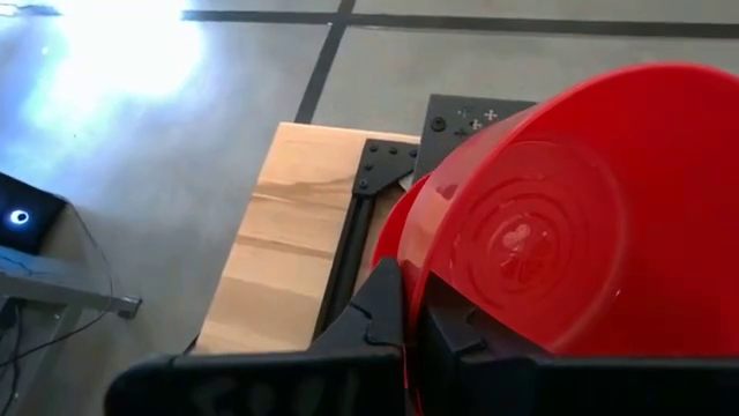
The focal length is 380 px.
Of the two, the spot at pixel x=112, y=156 and the spot at pixel x=120, y=255, which one is farther back?
Answer:
The spot at pixel x=112, y=156
Which sits further from the lens, the spot at pixel x=315, y=244 or the spot at pixel x=531, y=61?
Answer:
The spot at pixel x=531, y=61
Quick one: depth of the spot at pixel x=159, y=193? (Unit: centimeters) A rough figure will do. Say it as you would aloud.
Answer:
One hundred fifty centimetres
Is the spot at pixel x=141, y=155 further away from the camera than the spot at pixel x=559, y=81?
Answer:
Yes
